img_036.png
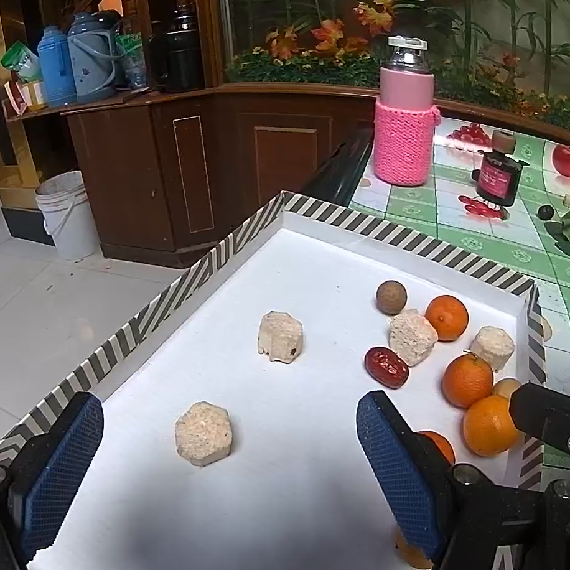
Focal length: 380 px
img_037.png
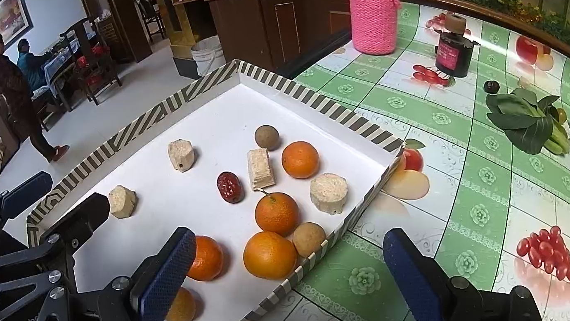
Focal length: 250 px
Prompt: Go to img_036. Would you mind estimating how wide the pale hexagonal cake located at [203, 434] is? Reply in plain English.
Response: Something like 2.7 cm.

